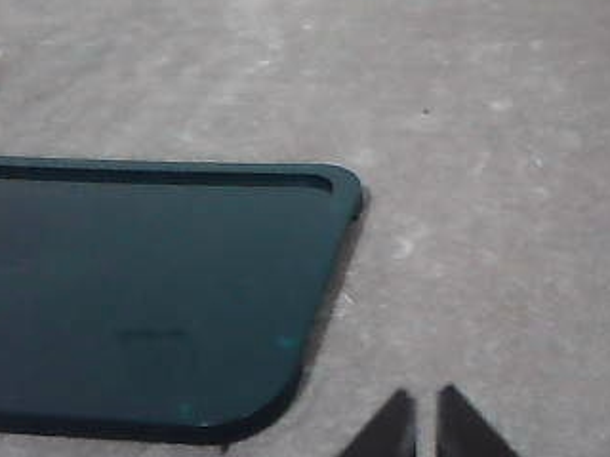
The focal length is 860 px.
The point at <269, 318> appears at a camera distance of 32 centimetres.
The depth of the point at <286, 2> minus the depth of the point at <576, 181> comes out to 23 centimetres.
The picture puts the point at <203, 202> at a depth of 40 centimetres.
